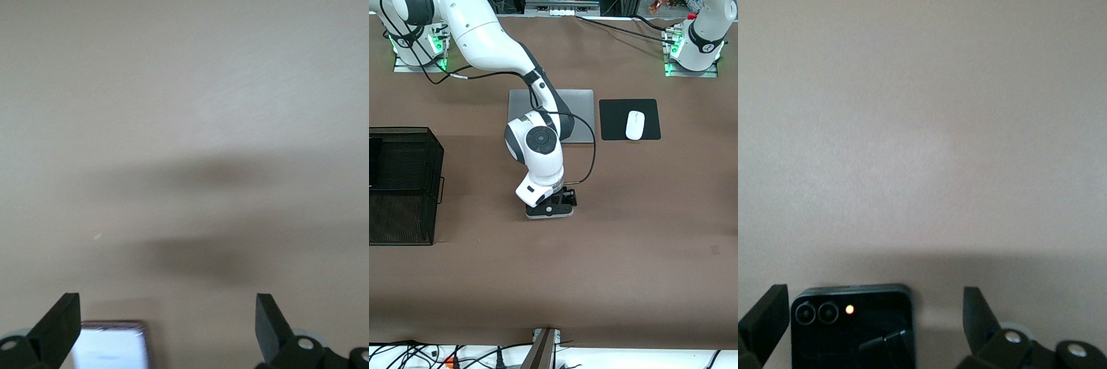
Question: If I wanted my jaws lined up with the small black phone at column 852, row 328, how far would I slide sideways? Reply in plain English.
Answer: With respect to the gripper tips, the lateral displacement of the small black phone at column 852, row 328 is 1.6 centimeters left.

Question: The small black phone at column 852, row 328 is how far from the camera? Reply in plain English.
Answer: Seen from the camera, the small black phone at column 852, row 328 lies at a depth of 17.0 centimeters.

